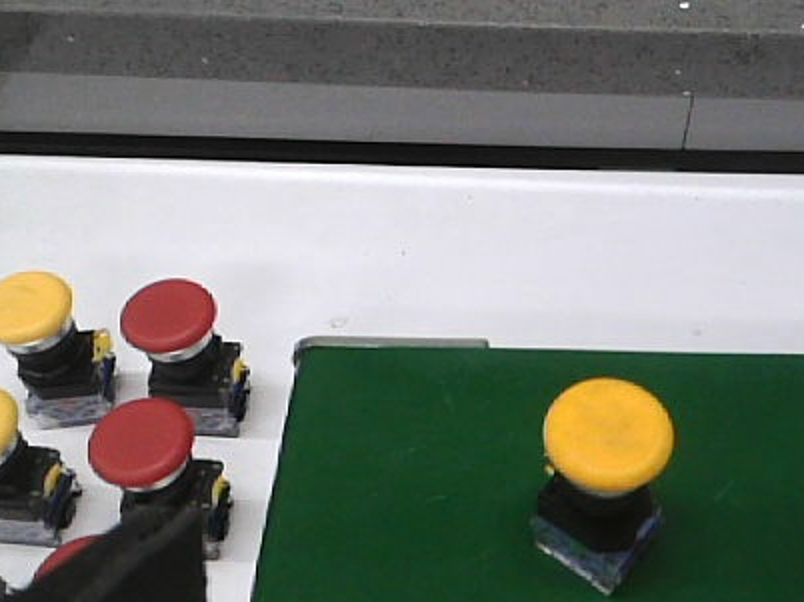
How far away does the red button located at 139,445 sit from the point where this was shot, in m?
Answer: 0.359 m
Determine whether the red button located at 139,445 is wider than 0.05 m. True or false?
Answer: False
